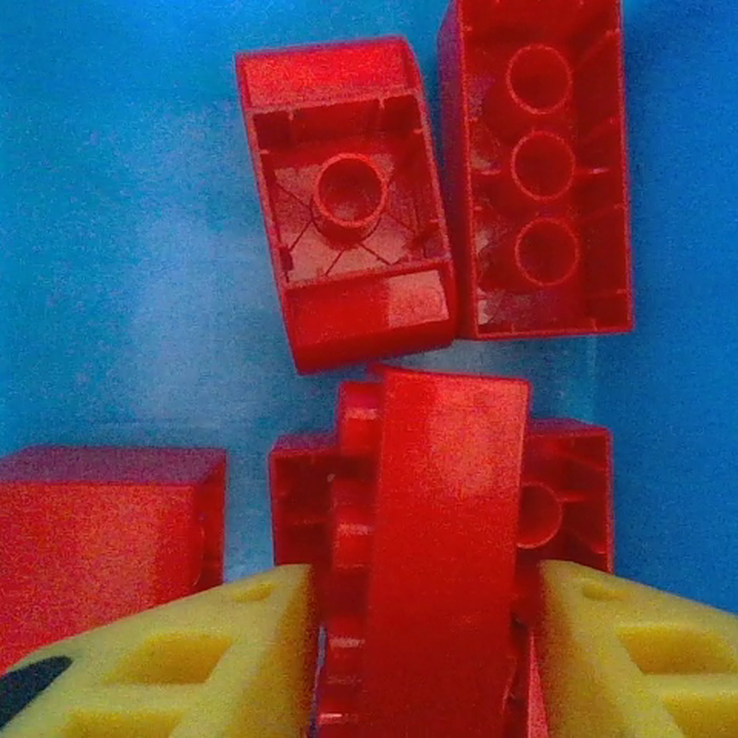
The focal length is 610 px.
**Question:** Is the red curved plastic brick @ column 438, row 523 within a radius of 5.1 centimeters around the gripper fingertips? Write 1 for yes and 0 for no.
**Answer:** 1

